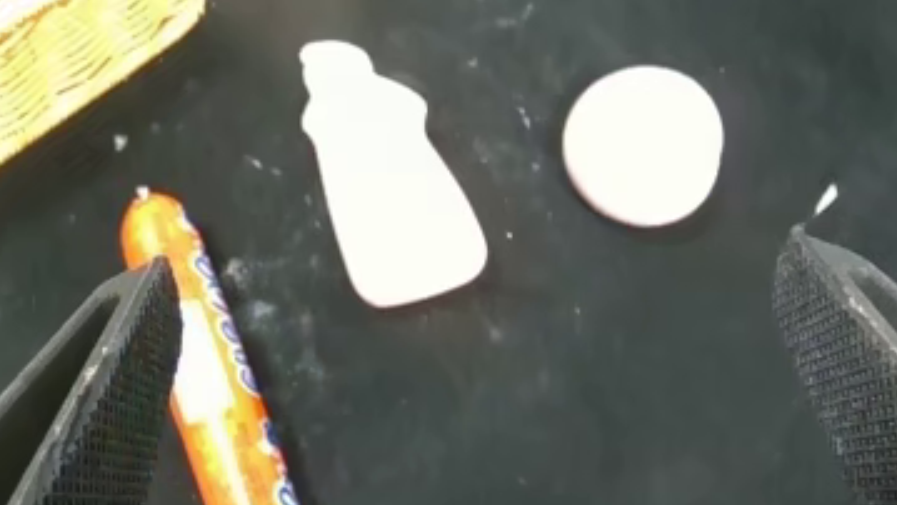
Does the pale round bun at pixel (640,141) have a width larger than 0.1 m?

no

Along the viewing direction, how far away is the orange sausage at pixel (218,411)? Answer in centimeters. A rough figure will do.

approximately 27 cm

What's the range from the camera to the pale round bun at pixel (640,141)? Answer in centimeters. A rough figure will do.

approximately 34 cm

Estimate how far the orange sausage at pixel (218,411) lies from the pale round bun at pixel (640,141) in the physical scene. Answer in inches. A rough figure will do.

approximately 8 in

